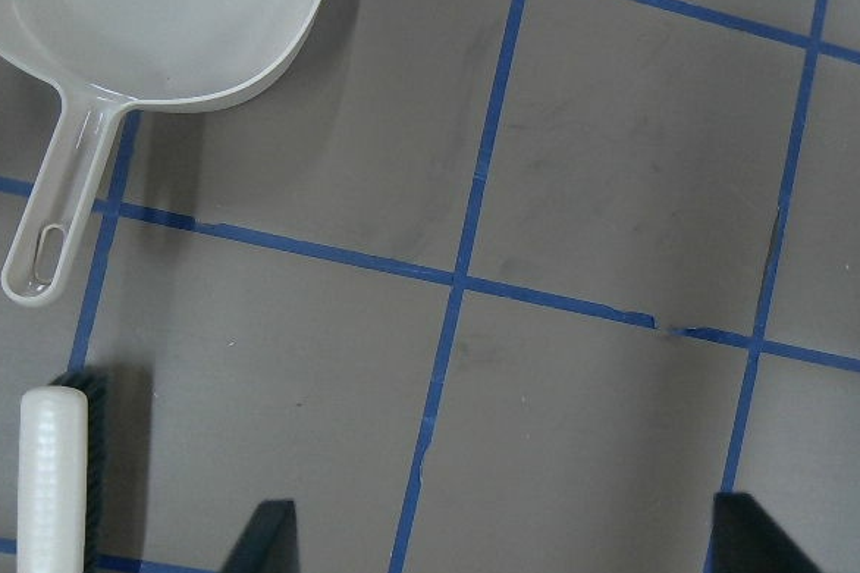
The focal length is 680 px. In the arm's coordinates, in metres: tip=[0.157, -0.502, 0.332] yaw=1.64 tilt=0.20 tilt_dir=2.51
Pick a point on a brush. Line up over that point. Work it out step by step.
Brush: pixel (62, 453)
Spot straight below the gripper: (412, 372)
Error right in the image ≈ -0.216 m
Error up in the image ≈ -0.037 m
Image right, in the arm's axes = (cos(yaw), sin(yaw)) = (cos(1.64), sin(1.64)) = (-0.069, 0.998)
Image up, in the arm's axes = (-sin(yaw), cos(yaw)) = (-0.998, -0.069)
Move = error right × image right + error up × image up = -0.216 × (-0.069, 0.998) + (-0.037) × (-0.998, -0.069) = (0.052, -0.213) m
Goal = tip + move = (0.157, -0.502) + (0.052, -0.213) = (0.209, -0.715) m
Length of the move = √(0.052² + (-0.213)²) = 0.219 m
Lined up already (within 0.02 m)? 0.219 ≥ 0.02, so no
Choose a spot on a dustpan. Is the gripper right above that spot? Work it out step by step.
Dustpan: pixel (170, 12)
Spot straight below the gripper: (412, 372)
Error right in the image ≈ -0.164 m
Error up in the image ≈ 0.251 m
Image right, in the arm's axes = (cos(yaw), sin(yaw)) = (cos(1.64), sin(1.64)) = (-0.069, 0.998)
Image up, in the arm's axes = (-sin(yaw), cos(yaw)) = (-0.998, -0.069)
Move = error right × image right + error up × image up = -0.164 × (-0.069, 0.998) + 0.251 × (-0.998, -0.069) = (-0.239, -0.181) m
Goal = tip + move = (0.157, -0.502) + (-0.239, -0.181) = (-0.082, -0.683) m
Length of the move = √((-0.239)² + (-0.181)²) = 0.300 m
Lined up (within 0.02 m)? 0.300 ≥ 0.02, so no
